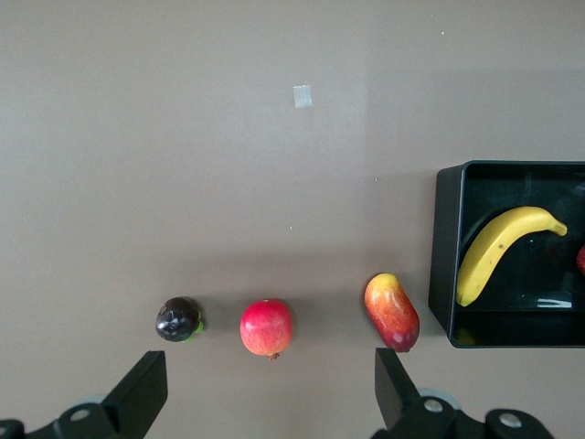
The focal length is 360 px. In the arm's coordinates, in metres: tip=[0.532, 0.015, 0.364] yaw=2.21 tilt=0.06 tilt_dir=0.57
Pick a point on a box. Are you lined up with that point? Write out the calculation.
Box: at (443, 247)
Where the gripper would land: (289, 228)
Error right in the image: about 0.214 m
Error up in the image: about -0.023 m
Image right, in the arm's axes = (cos(yaw), sin(yaw)) = (cos(2.21), sin(2.21)) = (-0.597, 0.803)
Image up, in the arm's axes = (-sin(yaw), cos(yaw)) = (-0.803, -0.597)
Move = error right * image right + error up * image up = 0.214 * (-0.597, 0.803) + (-0.023) * (-0.803, -0.597) = (-0.109, 0.186) m
Goal = tip + move = (0.532, 0.015) + (-0.109, 0.186) = (0.423, 0.201) m
Length of the move = sqrt((-0.109)^2 + 0.186^2) = 0.216 m
Lined up (within 0.02 m)? 0.216 >= 0.02, so no
